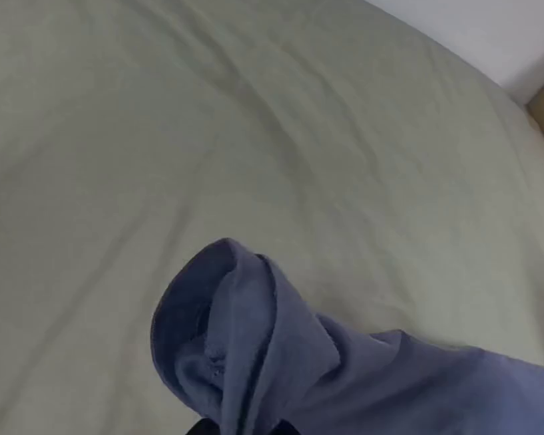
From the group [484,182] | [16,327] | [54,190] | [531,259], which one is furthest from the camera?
[484,182]

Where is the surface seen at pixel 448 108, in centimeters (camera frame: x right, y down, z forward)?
(31.3, -19.9, 61.7)

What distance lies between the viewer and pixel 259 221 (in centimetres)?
27.2

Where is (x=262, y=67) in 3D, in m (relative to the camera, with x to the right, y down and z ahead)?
(-0.009, -0.174, 0.419)

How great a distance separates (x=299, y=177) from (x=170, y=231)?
12.8 cm

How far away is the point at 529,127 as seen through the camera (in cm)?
90.8

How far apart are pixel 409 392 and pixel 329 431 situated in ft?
0.22

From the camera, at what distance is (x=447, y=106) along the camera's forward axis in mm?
623

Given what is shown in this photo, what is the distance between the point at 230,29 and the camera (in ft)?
1.50

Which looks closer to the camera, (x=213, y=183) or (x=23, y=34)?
(x=213, y=183)

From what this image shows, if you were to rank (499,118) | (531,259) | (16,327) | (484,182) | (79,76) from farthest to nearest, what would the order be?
(499,118) > (484,182) > (531,259) > (79,76) > (16,327)

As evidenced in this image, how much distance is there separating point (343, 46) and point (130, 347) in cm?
56.7

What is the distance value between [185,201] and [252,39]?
0.987 feet

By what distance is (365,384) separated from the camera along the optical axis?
0.21 metres

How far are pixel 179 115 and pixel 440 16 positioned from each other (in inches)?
38.96

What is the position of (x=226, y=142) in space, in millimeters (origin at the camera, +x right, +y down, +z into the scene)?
(-37, -63, 311)

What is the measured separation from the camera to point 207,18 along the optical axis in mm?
455

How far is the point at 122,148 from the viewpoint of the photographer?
26.5cm

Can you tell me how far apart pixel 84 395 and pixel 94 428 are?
0.02 m

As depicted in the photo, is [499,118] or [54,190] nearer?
[54,190]

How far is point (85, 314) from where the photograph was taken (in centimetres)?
18.3

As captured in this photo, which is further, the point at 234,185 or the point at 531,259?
the point at 531,259

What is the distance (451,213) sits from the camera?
15.55 inches
